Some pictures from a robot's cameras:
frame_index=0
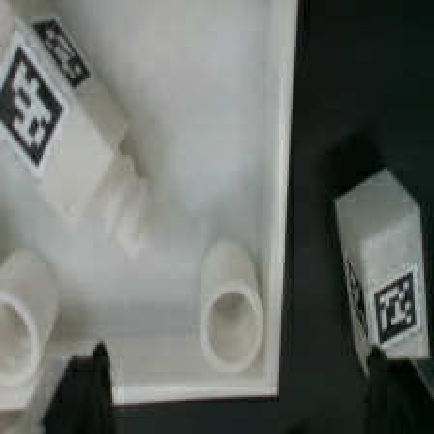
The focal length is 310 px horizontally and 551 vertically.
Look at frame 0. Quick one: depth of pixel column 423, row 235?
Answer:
0.189 metres
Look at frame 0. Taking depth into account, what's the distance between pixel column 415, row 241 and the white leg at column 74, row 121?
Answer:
0.164 metres
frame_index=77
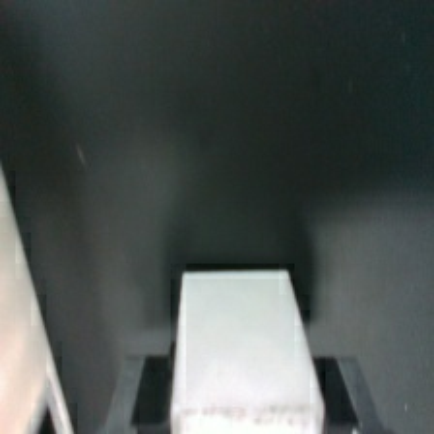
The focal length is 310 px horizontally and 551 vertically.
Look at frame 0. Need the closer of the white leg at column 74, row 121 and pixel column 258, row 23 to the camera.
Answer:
The white leg at column 74, row 121
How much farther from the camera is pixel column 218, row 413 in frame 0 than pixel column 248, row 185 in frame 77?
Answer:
0.128 metres
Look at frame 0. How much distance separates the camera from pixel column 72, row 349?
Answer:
0.190 metres
